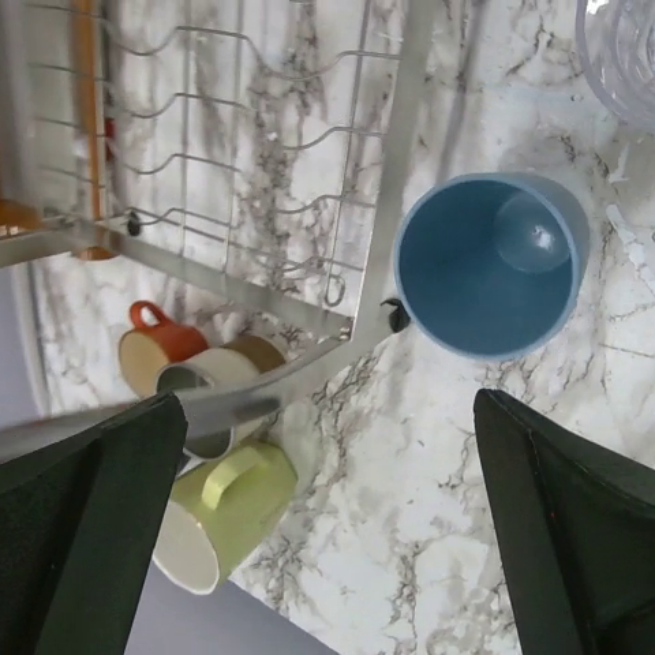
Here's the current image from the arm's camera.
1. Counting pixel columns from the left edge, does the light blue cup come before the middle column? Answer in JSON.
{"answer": "no"}
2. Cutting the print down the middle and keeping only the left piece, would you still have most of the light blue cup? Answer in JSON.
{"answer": "no"}
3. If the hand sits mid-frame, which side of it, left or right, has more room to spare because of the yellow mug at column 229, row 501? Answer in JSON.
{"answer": "right"}
